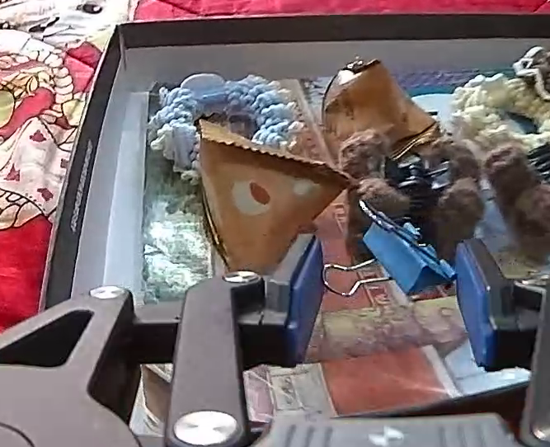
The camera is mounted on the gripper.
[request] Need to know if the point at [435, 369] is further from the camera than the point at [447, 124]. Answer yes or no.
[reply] No
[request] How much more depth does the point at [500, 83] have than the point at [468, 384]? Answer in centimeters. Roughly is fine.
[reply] 9 cm
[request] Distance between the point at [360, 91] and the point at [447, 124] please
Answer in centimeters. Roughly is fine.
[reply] 6 cm
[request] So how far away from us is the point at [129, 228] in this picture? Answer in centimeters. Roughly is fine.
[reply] 23 cm
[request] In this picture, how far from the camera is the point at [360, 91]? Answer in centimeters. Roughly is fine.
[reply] 25 cm
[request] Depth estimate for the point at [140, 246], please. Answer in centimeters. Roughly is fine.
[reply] 23 cm
